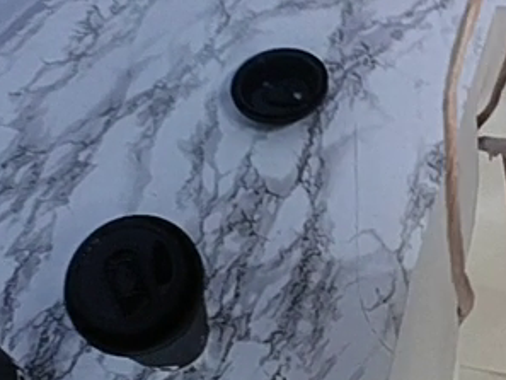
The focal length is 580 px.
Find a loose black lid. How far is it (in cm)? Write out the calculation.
Position in the image: (281, 87)
Edges: (230, 87), (327, 87)
Size in pixels = 327 - 230 = 97 px
Real size ~ 8.9 cm
Distance = focal length * real size / size in pixels = 580 * 8.9 / 97 = 53.2 cm
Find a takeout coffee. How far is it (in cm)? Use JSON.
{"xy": [135, 290], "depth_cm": 31.3}
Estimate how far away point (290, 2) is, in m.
0.60
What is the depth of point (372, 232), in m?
0.47
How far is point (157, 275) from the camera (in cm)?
31.8
